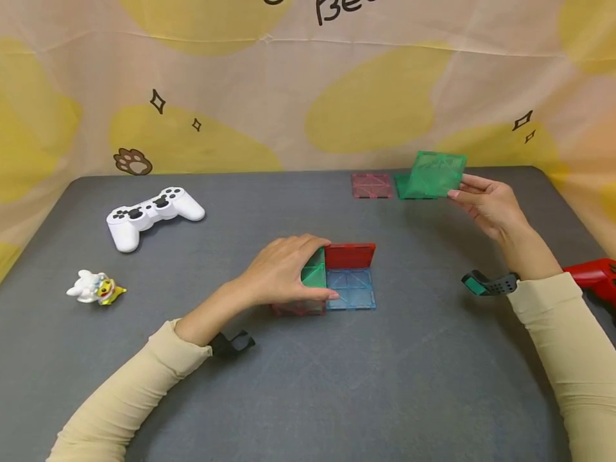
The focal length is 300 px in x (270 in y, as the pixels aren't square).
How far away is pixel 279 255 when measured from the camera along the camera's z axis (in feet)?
1.283

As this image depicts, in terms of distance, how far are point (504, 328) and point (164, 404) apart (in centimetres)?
47.4

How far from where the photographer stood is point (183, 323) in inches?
13.38

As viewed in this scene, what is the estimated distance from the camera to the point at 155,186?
2.131 ft

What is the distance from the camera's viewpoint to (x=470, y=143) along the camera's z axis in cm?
59.9

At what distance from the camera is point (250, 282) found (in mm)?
360

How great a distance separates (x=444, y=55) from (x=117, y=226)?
0.610 m

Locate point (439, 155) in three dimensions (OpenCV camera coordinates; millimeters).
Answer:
(210, -134, 477)

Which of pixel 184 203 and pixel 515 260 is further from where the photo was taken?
pixel 184 203

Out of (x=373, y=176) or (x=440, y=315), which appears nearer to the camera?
(x=440, y=315)

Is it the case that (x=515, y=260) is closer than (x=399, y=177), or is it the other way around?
(x=515, y=260)

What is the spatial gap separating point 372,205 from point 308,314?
10.66 inches

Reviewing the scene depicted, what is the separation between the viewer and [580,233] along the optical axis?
0.551 metres

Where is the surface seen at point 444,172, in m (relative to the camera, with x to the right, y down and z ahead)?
(0.215, -0.102, 0.473)

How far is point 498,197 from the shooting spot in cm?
40.4

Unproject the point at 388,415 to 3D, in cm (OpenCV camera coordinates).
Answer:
(9.9, 25.1, 37.0)

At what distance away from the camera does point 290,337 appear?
432 millimetres

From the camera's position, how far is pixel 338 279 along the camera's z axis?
1.590 feet

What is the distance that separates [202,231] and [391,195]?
0.375 metres

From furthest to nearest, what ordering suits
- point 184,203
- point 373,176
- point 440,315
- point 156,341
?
point 373,176, point 184,203, point 440,315, point 156,341

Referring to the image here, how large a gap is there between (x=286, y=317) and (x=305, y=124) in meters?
0.383

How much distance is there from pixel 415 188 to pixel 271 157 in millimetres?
301

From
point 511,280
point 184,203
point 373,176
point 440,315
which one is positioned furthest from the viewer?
point 373,176
